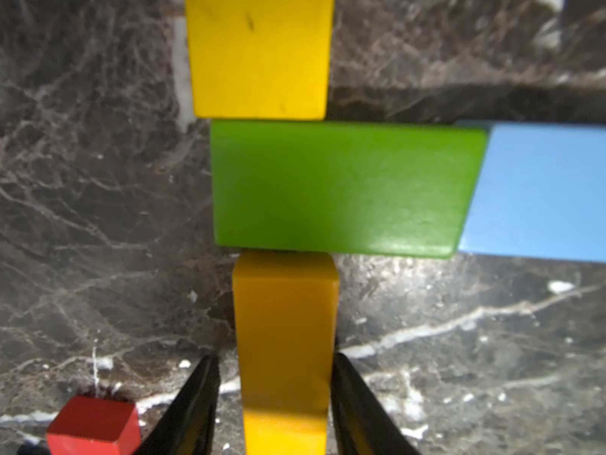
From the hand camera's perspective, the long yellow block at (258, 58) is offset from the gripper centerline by 3.6 in up.
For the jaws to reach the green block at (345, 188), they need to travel 0.7 in right, 2.7 in up and 0.3 in back.
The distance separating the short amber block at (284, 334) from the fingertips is 1.1 in.
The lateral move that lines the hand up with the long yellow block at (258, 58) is 0.1 in left.
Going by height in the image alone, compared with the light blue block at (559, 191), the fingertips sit lower.
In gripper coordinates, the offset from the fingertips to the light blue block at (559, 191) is 2.5 in right, 2.7 in up and 0.4 in back.
